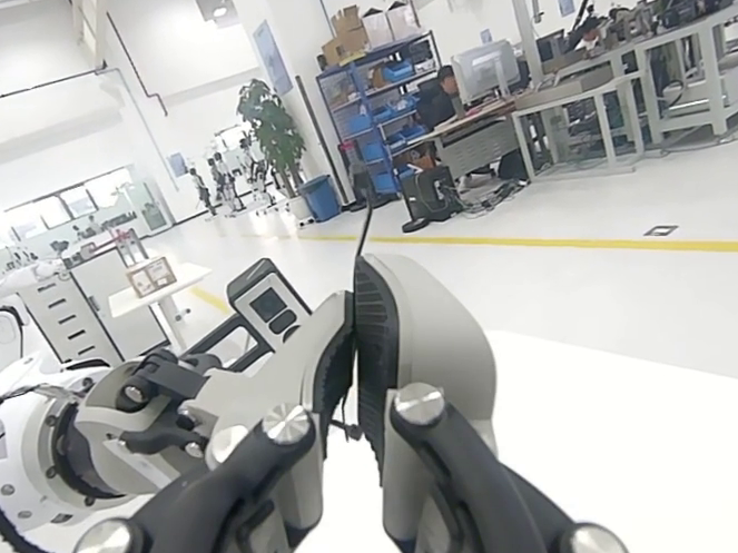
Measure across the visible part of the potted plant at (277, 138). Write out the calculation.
Real size ≈ 114.8 cm
Endpoints: (248, 84), (301, 181)
Size in the image = √((301 - 248)² + (181 - 84)²) = 111 px
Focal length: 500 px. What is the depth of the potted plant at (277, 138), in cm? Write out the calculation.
Distance = focal length · real size / size in the image = 500 · 114.8 / 111 = 517.1 cm
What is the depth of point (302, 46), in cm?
437.1
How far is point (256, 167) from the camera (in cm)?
608.0
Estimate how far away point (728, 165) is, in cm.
291.2
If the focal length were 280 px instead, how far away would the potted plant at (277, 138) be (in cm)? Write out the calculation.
Distance = focal length · real size / size in the image = 280 · 114.8 / 111 = 289.6 cm
